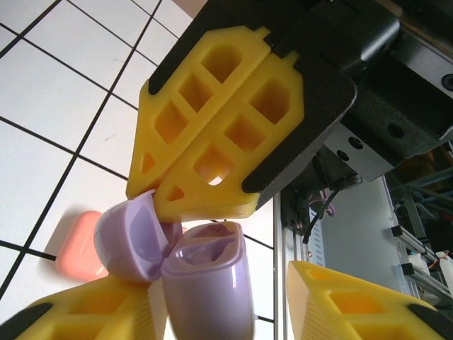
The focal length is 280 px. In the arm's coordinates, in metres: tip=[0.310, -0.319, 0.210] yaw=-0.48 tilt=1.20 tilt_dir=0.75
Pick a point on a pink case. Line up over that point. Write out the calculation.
Pink case: pixel (74, 244)
Where the gripper would land: (63, 326)
Gap right in the picture: about -0.015 m (measured parallel to the ground, though from here the point appears right of the landing spot)
Gap up in the picture: about 0.057 m
Picture right, in the arm's axes = (cos(yaw), sin(yaw)) = (cos(-0.48), sin(-0.48)) = (0.887, -0.462)
Picture up, in the arm's axes = (-sin(yaw), cos(yaw)) = (0.462, 0.887)
Move = gap right * picture right + gap up * picture up = -0.015 * (0.887, -0.462) + 0.057 * (0.462, 0.887) = (0.013, 0.057) m
New position = tip + move = (0.310, -0.319) + (0.013, 0.057) = (0.323, -0.262) m
Distance to move = sqrt(0.013^2 + 0.057^2) = 0.058 m
Lined up to begin with (within 0.02 m)? 0.058 >= 0.02, so no
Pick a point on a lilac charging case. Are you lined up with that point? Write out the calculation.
Lilac charging case: pixel (209, 284)
Where the gripper would land: (63, 326)
Gap right in the picture: about -0.024 m (measured parallel to the ground, though from here the point appears right of the landing spot)
Gap up in the picture: about -0.012 m (measured parallel to the ground, though from here the point appears above the landing spot)
Picture right, in the arm's axes = (cos(yaw), sin(yaw)) = (cos(-0.48), sin(-0.48)) = (0.887, -0.462)
Picture up, in the arm's axes = (-sin(yaw), cos(yaw)) = (0.462, 0.887)
Move = gap right * picture right + gap up * picture up = -0.024 * (0.887, -0.462) + (-0.012) * (0.462, 0.887) = (-0.027, 0.000) m
New position = tip + move = (0.310, -0.319) + (-0.027, 0.000) = (0.283, -0.319) m
Distance to move = sqrt((-0.027)^2 + 0.000^2) = 0.027 m
Lined up (within 0.02 m)? 0.027 >= 0.02, so no
